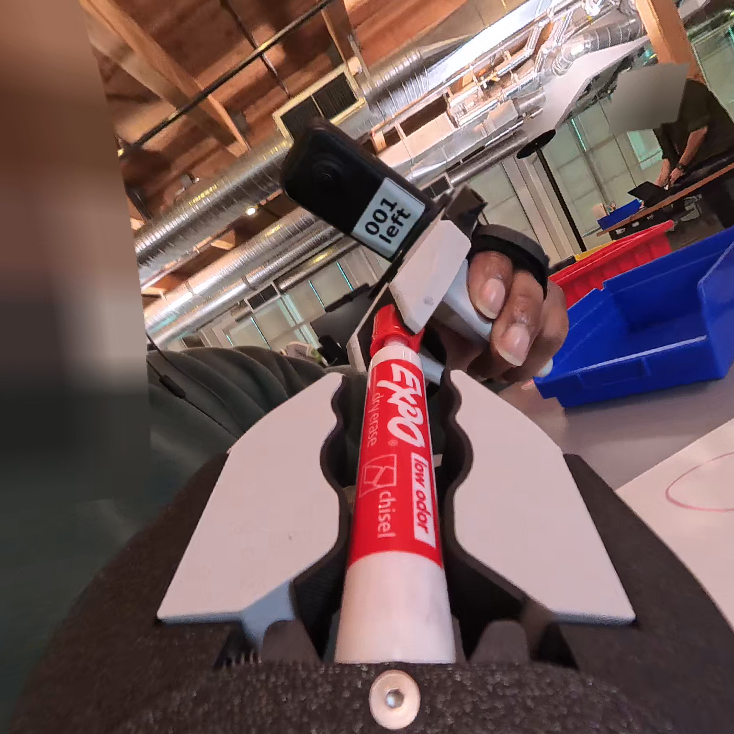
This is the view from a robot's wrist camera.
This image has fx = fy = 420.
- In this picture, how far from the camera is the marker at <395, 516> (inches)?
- Approx. 2.8 inches.
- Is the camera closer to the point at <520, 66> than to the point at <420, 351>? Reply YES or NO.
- NO.
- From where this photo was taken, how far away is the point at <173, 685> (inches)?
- Approx. 2.1 inches.
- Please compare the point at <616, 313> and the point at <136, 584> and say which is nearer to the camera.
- The point at <136, 584>.
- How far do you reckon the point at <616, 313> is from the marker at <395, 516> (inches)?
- Approx. 29.9 inches.
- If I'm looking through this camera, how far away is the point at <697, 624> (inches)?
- Approx. 2.1 inches.
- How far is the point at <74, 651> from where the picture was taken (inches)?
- Approx. 2.3 inches.
